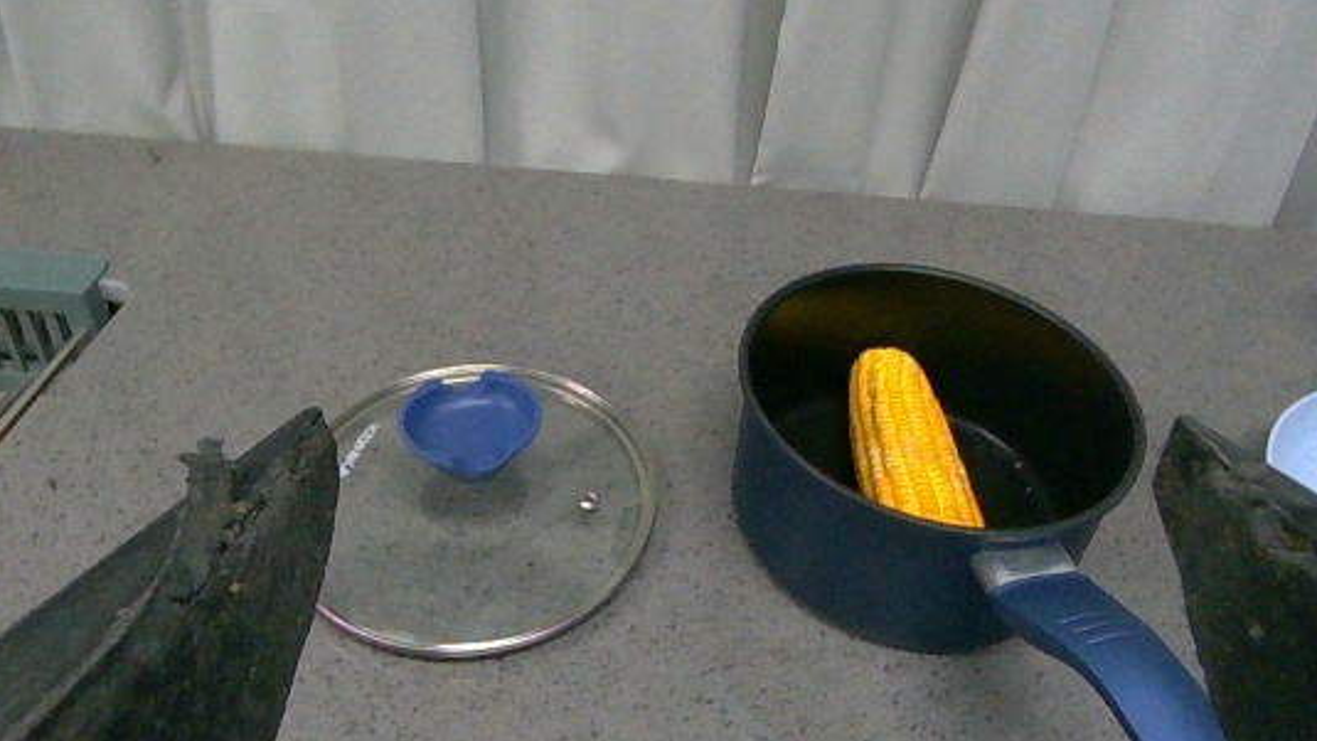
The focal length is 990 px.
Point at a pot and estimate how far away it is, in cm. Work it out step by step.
Pixel: (1047, 417)
Edge pixels: (965, 652), (1123, 379)
Size in pixels = √((1123 - 965)² + (652 - 379)²) = 315 px
True size ≈ 13.6 cm
Distance = focal length × true size / size in pixels = 990 × 13.6 / 315 = 42.7 cm
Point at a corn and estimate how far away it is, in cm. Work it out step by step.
Pixel: (909, 466)
Edge pixels: (856, 463), (948, 429)
Size in pixels = √((948 - 856)² + (463 - 429)²) = 98 px
True size ≈ 4.4 cm
Distance = focal length × true size / size in pixels = 990 × 4.4 / 98 = 44.4 cm
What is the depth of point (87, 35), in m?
0.691
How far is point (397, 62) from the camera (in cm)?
68.8
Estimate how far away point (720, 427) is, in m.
0.513
